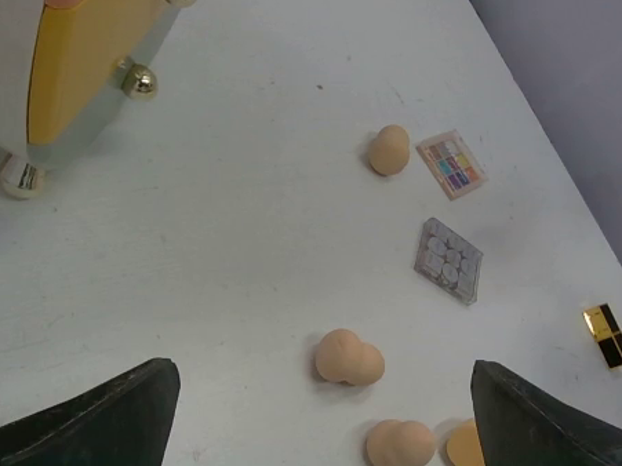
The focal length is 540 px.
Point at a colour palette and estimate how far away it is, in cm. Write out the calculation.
Location: (454, 167)
Edges: (434, 137), (470, 191)
Size in the image = sqrt((470 - 434)**2 + (191 - 137)**2) = 65 px
Real size ~ 7.3 cm
Depth = focal length * real size / size in the image = 540 * 7.3 / 65 = 60.6 cm
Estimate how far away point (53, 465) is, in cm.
8.8
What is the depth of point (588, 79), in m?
0.774
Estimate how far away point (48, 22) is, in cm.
19.6
